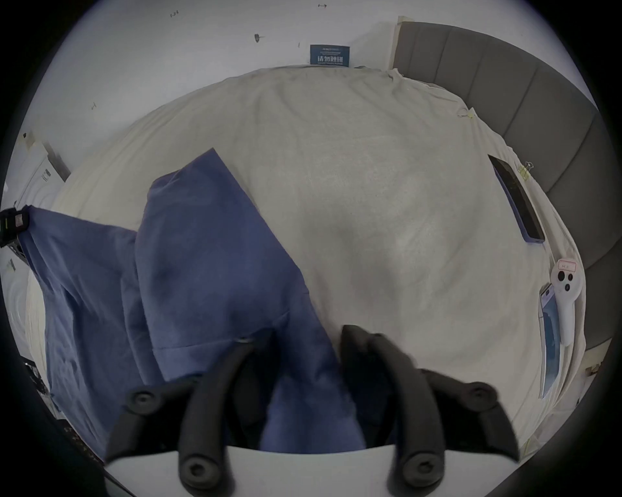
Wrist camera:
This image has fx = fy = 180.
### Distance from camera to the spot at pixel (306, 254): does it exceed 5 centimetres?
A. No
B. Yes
B

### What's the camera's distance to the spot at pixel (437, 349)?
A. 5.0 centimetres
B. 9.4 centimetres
B

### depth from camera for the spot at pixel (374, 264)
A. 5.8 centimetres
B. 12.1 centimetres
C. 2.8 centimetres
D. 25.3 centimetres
B

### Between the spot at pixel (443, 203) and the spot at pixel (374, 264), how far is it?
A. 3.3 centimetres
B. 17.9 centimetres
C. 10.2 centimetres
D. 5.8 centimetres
C

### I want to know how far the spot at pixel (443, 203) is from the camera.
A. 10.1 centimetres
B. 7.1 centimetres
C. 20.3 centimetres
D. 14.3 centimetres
D

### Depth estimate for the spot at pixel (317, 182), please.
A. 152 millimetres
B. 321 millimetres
A

